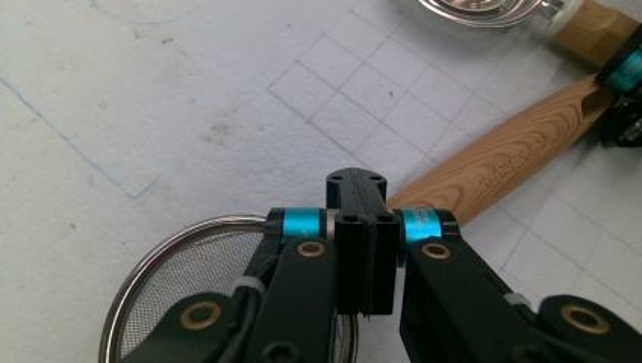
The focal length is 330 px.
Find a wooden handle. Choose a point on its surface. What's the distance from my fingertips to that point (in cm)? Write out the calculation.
Where the fingertips would meet: at (349, 202), depth: about 11.4 cm
Wooden handle: at (468, 182), depth: about 10.9 cm
Forward = object depth - fingertip depth = 10.9 - 11.4 = -0.5 cm
Right of the fingertips: about 4.0 cm
Down from the fingertips: about -0.7 cm
Total distance = sqrt(forward^2 + right^2 + down^2) = sqrt((-0.5)^2 + 4.0^2 + (-0.7)^2) = 4.1 cm
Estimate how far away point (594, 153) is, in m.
0.139
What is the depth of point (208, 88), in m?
0.144
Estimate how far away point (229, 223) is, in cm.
11.0
